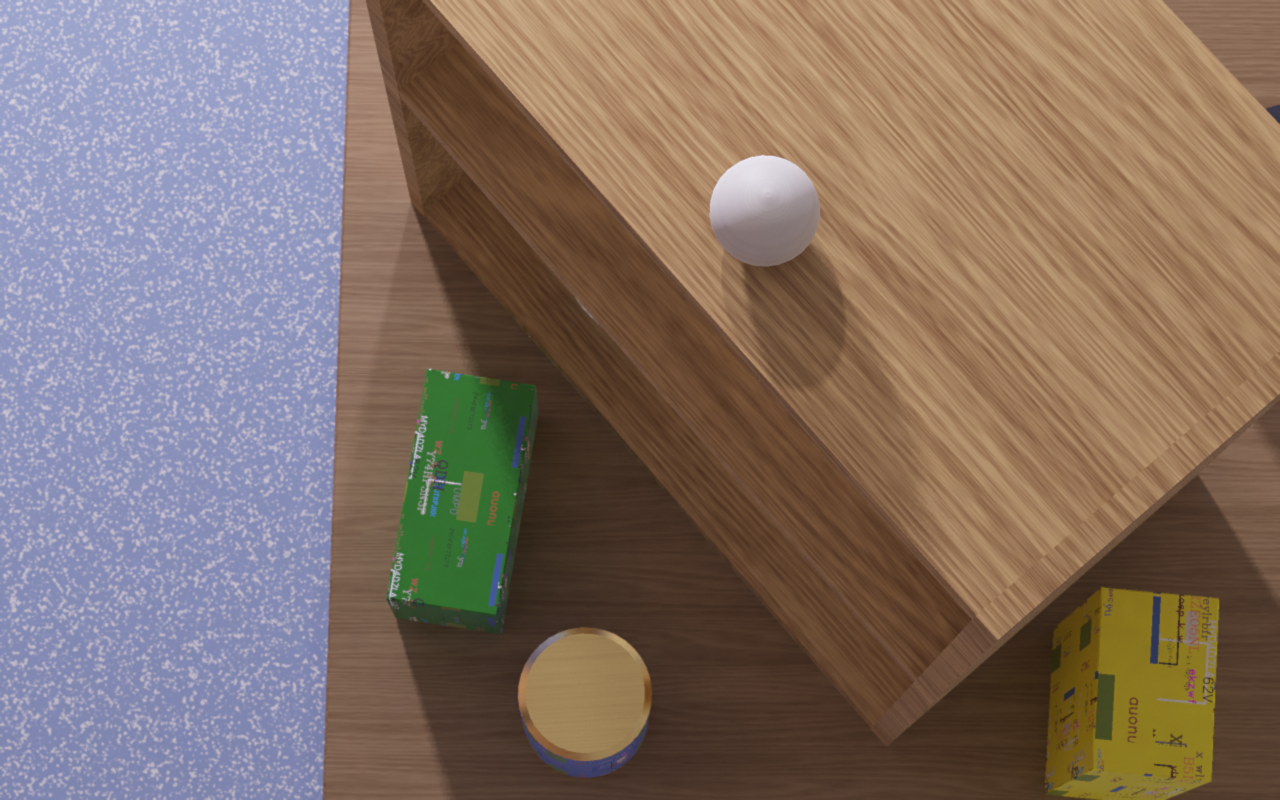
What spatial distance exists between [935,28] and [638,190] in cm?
15.4

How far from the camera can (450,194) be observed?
5.435 feet

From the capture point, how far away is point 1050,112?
1.211 m

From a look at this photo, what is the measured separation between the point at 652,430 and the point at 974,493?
0.475m

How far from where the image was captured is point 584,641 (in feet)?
4.919

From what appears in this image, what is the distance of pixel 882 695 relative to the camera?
5.222 feet

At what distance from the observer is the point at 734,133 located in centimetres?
120.7

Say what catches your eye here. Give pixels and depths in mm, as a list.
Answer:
- box (463, 501): 1552 mm
- ball (764, 211): 1150 mm

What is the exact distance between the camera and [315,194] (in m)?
2.324

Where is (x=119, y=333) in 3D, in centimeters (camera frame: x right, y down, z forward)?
(-44.1, -5.6, 229.4)

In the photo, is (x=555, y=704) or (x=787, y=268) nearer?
(x=787, y=268)

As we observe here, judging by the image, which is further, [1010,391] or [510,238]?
[510,238]

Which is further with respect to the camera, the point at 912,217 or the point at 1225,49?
the point at 1225,49

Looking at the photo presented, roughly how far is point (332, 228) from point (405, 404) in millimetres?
704

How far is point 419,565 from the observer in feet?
5.062

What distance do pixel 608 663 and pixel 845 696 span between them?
0.175 metres

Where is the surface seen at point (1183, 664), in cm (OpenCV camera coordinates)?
(29.2, 14.2, 145.5)

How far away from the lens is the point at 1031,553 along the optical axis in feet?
3.826
